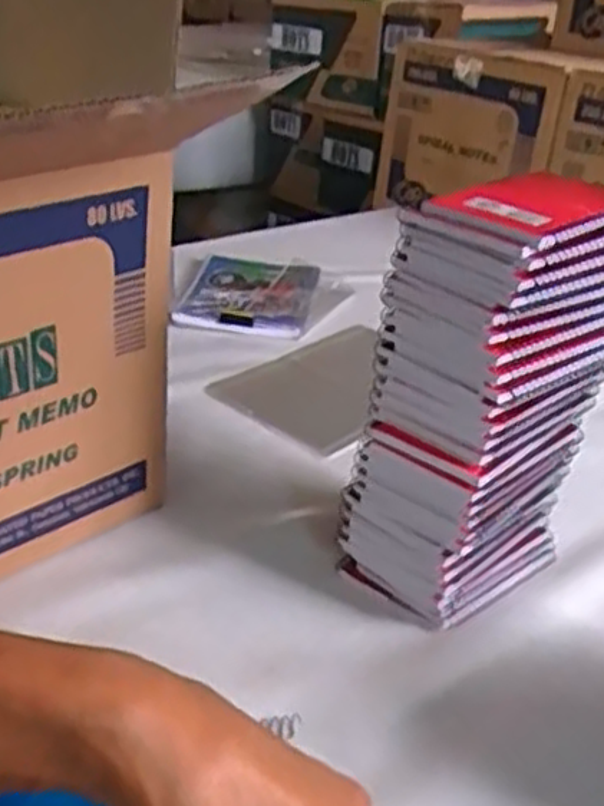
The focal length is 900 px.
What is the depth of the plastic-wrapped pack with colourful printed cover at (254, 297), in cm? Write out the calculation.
Endpoints: (184, 290), (312, 304)
Real size ~ 16.3 cm
Size in the image = sqrt((312 - 184)**2 + (304 - 290)**2) = 129 px
Depth = focal length * real size / size in the image = 900 * 16.3 / 129 = 113.7 cm
